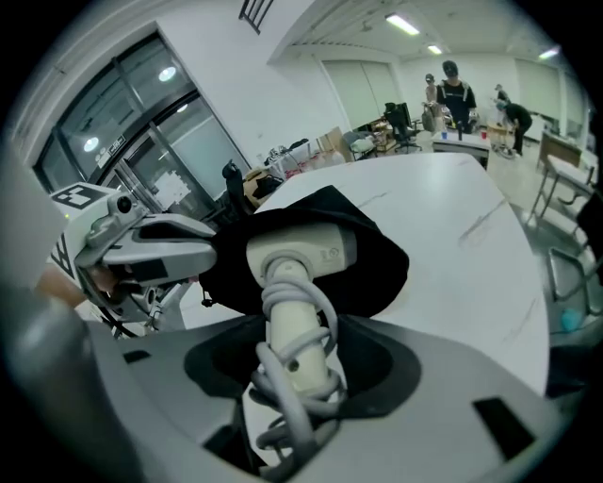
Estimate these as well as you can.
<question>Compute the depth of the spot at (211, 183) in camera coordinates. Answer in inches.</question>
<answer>83.7 inches</answer>
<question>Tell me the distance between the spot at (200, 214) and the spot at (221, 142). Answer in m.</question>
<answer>1.306 metres</answer>
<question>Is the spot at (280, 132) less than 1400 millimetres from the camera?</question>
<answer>Nope</answer>
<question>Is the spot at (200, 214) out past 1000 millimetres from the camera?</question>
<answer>Yep</answer>
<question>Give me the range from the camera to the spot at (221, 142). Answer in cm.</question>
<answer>192.6 centimetres</answer>
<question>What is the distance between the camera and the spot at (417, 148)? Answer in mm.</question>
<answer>2365 millimetres</answer>
